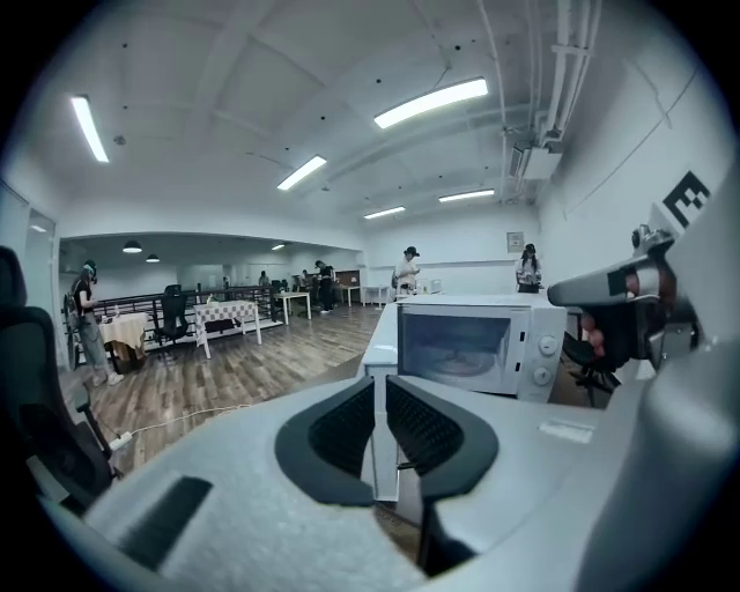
Need depth of pixel <271, 392> from the camera. 1.50 metres
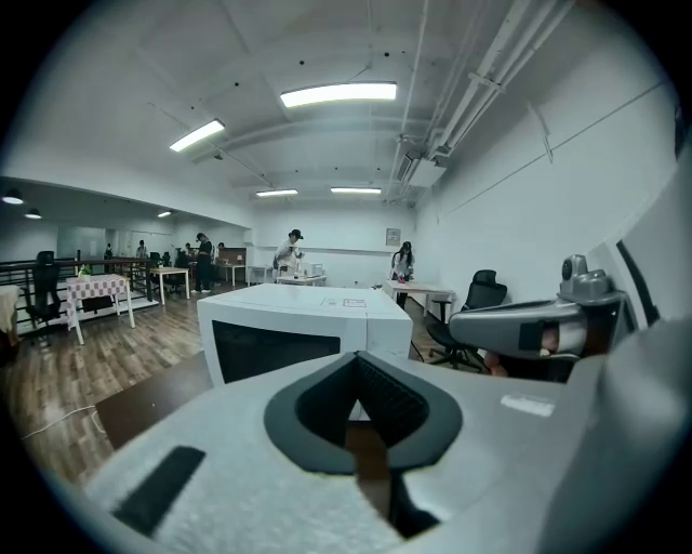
Need depth of pixel <362, 272> from the camera. 5.38 metres
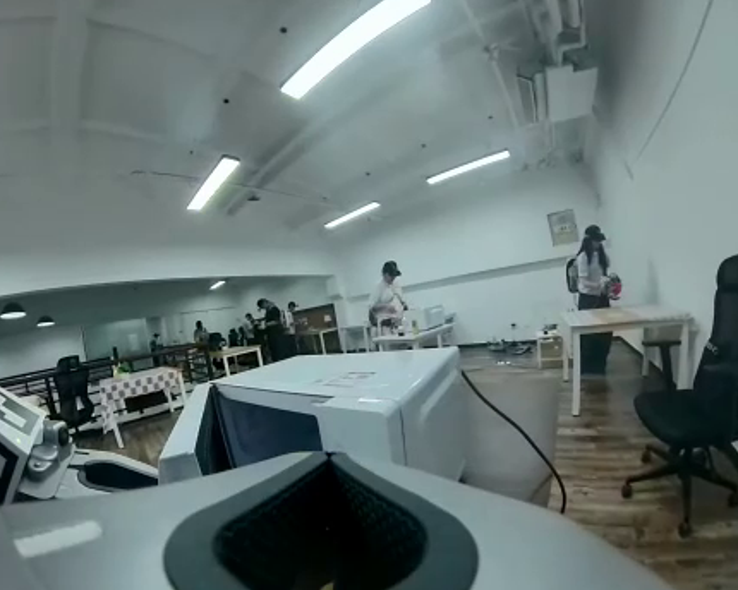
Need depth of pixel <524, 388> from the camera. 0.86 metres
